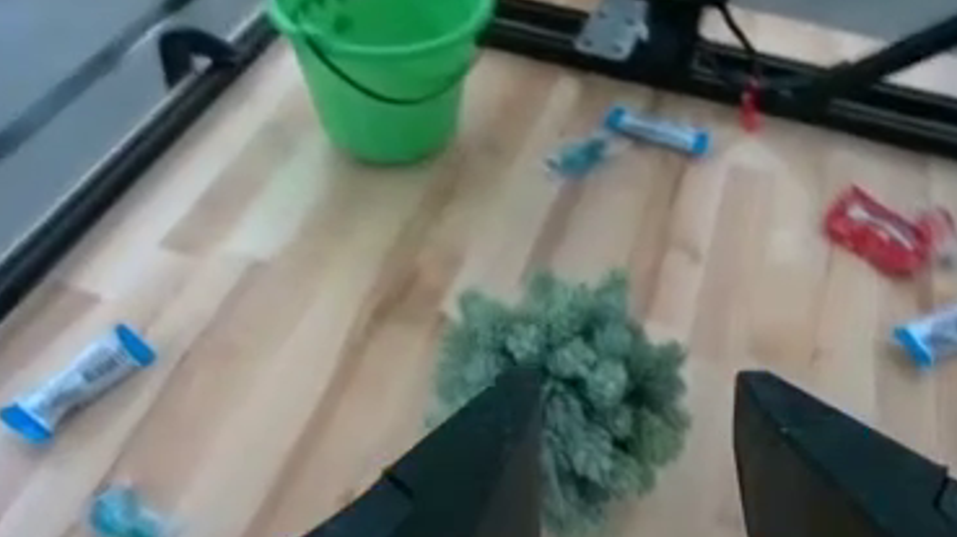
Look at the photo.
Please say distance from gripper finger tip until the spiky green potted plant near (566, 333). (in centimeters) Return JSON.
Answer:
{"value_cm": 31.9}
